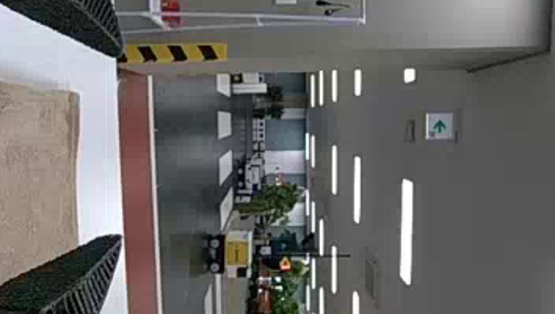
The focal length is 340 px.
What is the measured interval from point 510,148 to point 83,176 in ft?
8.798

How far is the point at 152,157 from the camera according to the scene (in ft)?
10.114

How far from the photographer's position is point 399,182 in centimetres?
447.9

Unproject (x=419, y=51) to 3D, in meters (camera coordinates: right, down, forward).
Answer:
(0.859, -0.644, 2.079)

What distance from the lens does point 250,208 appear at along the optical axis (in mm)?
8933

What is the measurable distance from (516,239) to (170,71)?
107.08 inches

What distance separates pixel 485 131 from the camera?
2.656 metres

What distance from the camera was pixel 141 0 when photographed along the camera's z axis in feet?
6.461

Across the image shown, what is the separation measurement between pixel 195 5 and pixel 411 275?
12.356 feet

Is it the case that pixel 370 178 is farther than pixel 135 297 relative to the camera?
Yes

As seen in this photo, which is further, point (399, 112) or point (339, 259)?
point (339, 259)

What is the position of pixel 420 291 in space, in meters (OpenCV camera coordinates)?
(1.583, 1.483, 3.884)

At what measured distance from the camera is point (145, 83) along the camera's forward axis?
287.7 cm

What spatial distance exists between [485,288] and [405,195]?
5.185 feet

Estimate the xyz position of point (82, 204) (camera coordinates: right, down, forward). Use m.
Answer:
(-0.286, 0.070, 0.483)

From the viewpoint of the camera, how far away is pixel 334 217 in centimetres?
900.2

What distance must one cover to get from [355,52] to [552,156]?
1293 mm

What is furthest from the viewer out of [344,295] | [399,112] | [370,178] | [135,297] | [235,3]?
[344,295]

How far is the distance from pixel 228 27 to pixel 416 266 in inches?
134.07

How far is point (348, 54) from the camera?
2102 millimetres

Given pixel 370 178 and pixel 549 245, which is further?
pixel 370 178

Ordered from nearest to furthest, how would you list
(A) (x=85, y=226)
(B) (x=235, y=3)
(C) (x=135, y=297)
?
1. (A) (x=85, y=226)
2. (B) (x=235, y=3)
3. (C) (x=135, y=297)

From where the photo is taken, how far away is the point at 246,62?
2251mm
